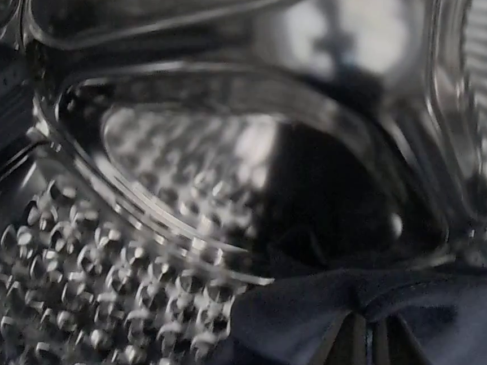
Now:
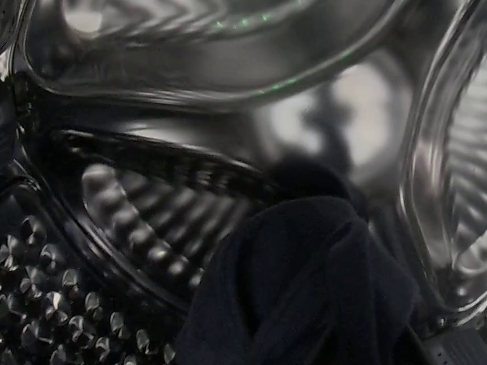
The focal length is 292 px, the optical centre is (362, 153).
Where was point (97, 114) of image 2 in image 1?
[111, 60]
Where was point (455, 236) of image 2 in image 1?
[480, 149]
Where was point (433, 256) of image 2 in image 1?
[462, 168]
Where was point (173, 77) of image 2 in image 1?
[192, 1]
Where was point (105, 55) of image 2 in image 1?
out of view
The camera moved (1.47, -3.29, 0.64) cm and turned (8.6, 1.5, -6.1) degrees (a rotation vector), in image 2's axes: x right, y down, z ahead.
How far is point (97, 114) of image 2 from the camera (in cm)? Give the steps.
Same point in image 1: (111, 60)
Lens distortion: too large to triangulate
Depth ≈ 15.3 cm
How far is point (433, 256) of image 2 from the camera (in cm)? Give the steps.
Same point in image 1: (462, 168)
Lens distortion: too large to triangulate
Depth ≈ 23.1 cm
